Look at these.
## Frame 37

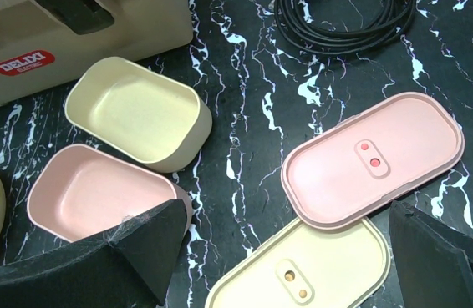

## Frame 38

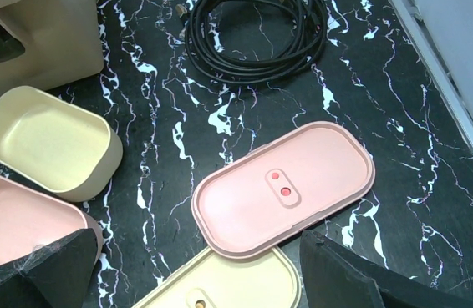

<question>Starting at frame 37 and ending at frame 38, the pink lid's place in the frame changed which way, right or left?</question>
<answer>left</answer>
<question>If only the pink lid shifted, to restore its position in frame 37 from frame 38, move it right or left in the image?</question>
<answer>right</answer>
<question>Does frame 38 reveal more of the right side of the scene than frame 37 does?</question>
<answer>yes</answer>
